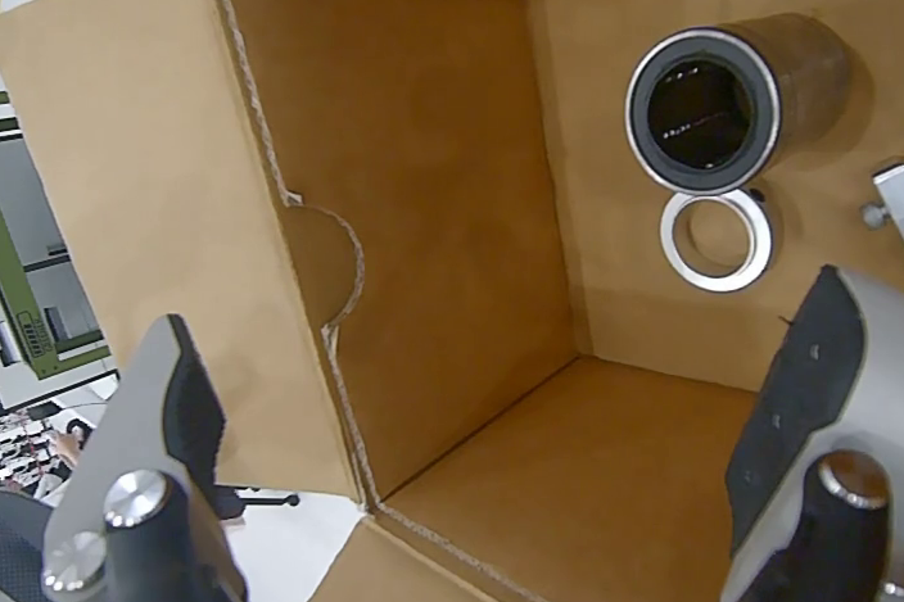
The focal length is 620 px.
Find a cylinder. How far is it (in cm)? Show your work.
Position in the image: (719, 99)
Edges: (726, 24), (751, 178)
Size in the image = sqrt((751 - 726)**2 + (178 - 24)**2) = 156 px
Real size ~ 4.5 cm
Distance from the camera = focal length * real size / size in the image = 620 * 4.5 / 156 = 17.9 cm
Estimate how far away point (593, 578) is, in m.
0.212
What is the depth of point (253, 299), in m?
0.245
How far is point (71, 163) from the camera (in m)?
0.247
